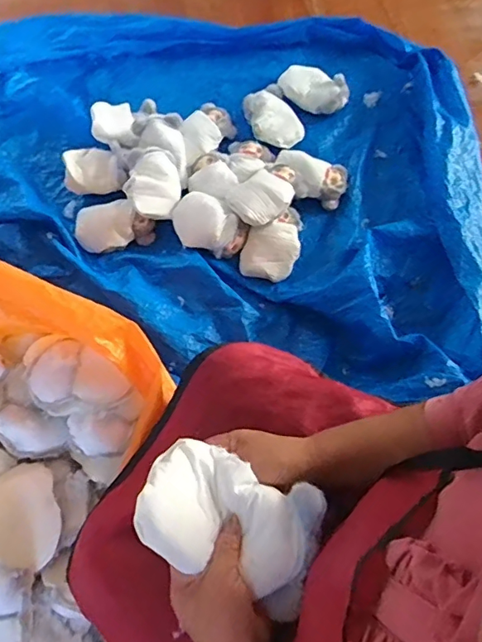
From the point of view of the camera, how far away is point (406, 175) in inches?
47.57

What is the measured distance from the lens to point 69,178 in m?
1.20

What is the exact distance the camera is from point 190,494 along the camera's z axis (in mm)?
474

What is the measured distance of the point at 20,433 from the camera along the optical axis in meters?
0.85

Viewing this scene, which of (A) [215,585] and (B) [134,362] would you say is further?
(B) [134,362]

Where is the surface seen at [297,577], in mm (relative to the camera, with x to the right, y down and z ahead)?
(50, 225, 443)

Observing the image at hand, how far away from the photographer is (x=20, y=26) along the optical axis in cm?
132.5

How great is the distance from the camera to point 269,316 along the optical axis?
109.6 centimetres

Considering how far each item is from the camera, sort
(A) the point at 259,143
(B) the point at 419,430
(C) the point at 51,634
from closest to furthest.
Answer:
(B) the point at 419,430, (C) the point at 51,634, (A) the point at 259,143

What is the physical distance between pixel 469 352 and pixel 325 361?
28.3 centimetres

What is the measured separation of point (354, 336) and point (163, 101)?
836 mm

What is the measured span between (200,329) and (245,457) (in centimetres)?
58.5

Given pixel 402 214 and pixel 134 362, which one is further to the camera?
pixel 402 214

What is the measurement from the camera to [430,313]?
3.515 feet

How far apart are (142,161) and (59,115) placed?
365mm

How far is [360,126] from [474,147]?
0.29m

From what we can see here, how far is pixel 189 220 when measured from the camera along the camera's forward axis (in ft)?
3.66

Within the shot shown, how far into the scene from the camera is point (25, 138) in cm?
129.0

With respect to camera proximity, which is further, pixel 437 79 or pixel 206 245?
pixel 437 79

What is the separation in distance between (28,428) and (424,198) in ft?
3.12

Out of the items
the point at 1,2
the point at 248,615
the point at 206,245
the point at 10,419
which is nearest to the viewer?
the point at 248,615

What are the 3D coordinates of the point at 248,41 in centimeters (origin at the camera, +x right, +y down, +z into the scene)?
(2.1, -76.0, 137.0)

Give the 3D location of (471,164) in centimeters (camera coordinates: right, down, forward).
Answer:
(54.1, -36.8, 118.2)
